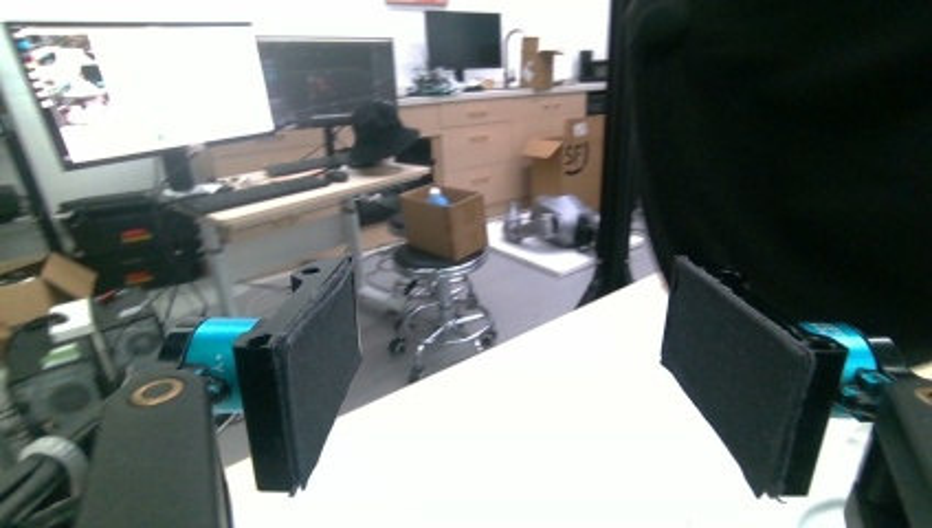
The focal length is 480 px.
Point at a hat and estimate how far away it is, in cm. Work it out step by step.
Position in the image: (383, 137)
Edges: (354, 134), (418, 134)
Apparent size = 418 - 354 = 64 px
Actual size: about 22.5 cm
Distance from the camera = focal length * actual size / apparent size = 480 * 22.5 / 64 = 168.8 cm
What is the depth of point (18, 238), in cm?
239.8
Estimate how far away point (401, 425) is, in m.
0.49
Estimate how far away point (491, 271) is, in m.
2.56
